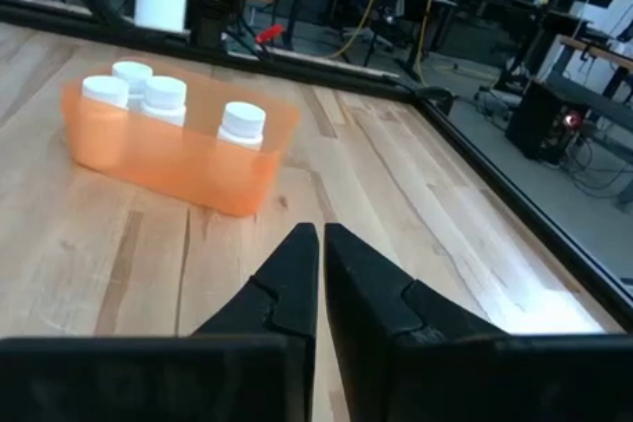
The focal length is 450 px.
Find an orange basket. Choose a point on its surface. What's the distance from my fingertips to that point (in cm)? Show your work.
Where the fingertips would meet: at (328, 246), depth ≈ 10.9 cm
Orange basket: at (170, 158), depth ≈ 36.2 cm
Ahead = object depth − fingertip depth = 36.2 − 10.9 = 25.3 cm
Right of the fingertips ≈ -10.2 cm
Down from the fingertips ≈ -2.8 cm
Straight-line distance = √(ahead² + right² + down²) = √(25.3² + (-10.2)² + (-2.8)²) = 27.4 cm
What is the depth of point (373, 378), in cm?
6.9
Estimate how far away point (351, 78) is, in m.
0.783
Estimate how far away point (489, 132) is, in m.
3.450
